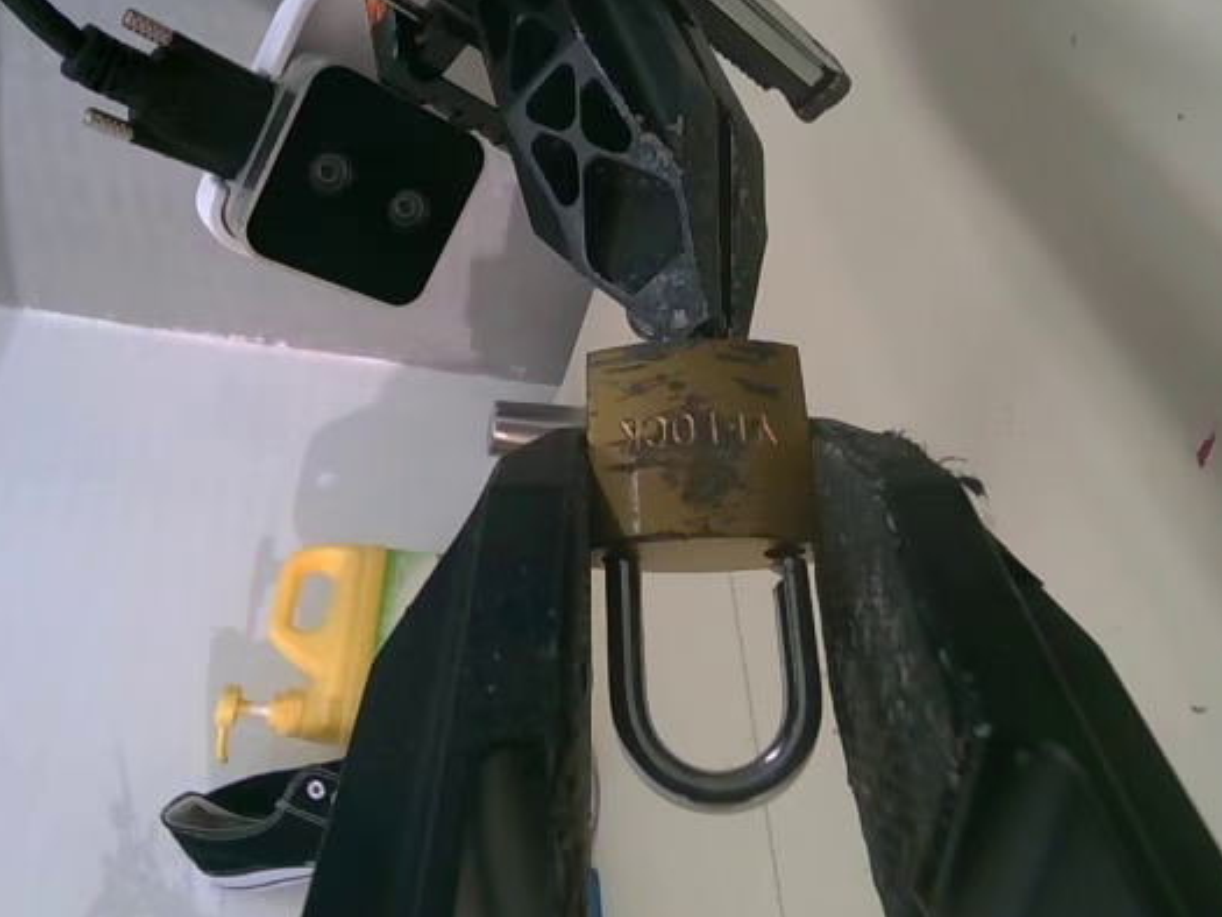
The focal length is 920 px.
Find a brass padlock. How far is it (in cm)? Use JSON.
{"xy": [699, 424], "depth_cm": 9.4}
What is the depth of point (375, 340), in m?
0.837
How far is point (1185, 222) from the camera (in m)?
0.170
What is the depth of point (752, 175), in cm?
11.7
